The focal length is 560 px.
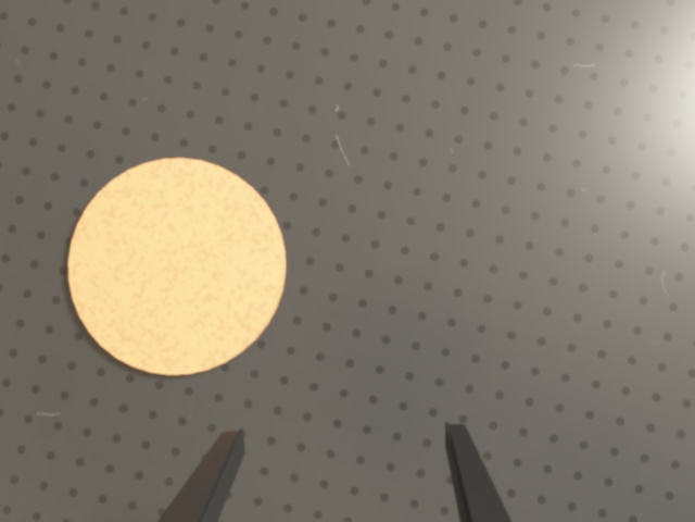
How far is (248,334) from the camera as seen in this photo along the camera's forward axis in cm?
23.3

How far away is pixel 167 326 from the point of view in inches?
9.31

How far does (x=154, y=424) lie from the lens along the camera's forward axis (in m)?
0.24

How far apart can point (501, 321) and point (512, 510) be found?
7.7 cm

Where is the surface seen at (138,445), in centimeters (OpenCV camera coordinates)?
(-8.6, 7.6, 24.0)

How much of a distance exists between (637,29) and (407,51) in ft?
0.32

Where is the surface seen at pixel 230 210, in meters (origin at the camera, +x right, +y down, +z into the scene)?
(-0.048, -0.021, 0.236)

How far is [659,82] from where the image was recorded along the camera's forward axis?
226mm

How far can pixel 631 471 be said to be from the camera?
0.22 m

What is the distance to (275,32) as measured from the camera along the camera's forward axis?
242 millimetres

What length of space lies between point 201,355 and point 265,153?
0.287 feet

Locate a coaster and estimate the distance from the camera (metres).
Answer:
[176, 266], 0.237 metres

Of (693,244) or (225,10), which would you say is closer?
(693,244)

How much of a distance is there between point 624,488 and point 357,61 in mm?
209

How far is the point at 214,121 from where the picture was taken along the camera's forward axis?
0.796 feet

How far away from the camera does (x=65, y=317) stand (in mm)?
245
